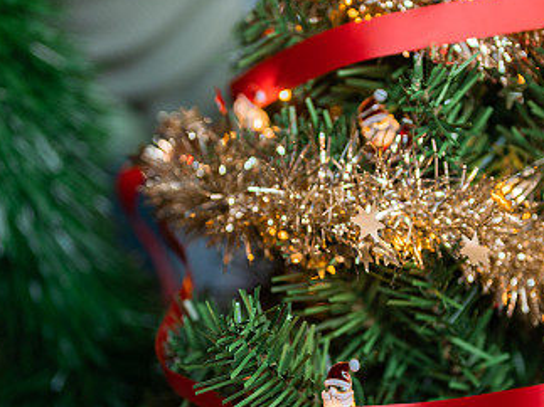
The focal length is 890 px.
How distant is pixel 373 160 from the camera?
35 centimetres

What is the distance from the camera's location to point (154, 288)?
0.68m

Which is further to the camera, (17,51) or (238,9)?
(238,9)

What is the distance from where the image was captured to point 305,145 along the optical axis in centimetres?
36

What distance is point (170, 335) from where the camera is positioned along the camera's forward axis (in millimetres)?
399

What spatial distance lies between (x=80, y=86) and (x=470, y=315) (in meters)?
0.35

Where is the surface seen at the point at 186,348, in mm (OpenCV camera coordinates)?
(-37, 63, 388)

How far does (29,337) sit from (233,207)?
32cm

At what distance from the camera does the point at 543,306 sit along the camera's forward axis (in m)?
0.35

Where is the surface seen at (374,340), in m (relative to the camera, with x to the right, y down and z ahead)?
(0.04, 0.06, 0.37)

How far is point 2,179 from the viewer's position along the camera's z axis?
0.57m

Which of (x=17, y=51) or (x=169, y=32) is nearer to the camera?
(x=17, y=51)

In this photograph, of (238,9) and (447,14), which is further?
(238,9)

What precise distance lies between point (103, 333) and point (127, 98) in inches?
9.1

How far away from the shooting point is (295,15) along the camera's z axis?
1.28 ft

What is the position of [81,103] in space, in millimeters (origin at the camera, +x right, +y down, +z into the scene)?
(-127, -67, 619)

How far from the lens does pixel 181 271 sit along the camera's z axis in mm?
661

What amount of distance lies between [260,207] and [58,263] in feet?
0.96

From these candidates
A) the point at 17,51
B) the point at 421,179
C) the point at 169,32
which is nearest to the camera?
the point at 421,179

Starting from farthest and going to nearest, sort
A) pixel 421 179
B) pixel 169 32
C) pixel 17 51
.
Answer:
pixel 169 32 > pixel 17 51 > pixel 421 179

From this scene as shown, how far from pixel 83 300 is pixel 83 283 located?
1cm

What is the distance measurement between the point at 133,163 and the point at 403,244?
21 centimetres

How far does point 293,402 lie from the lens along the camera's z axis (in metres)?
0.34
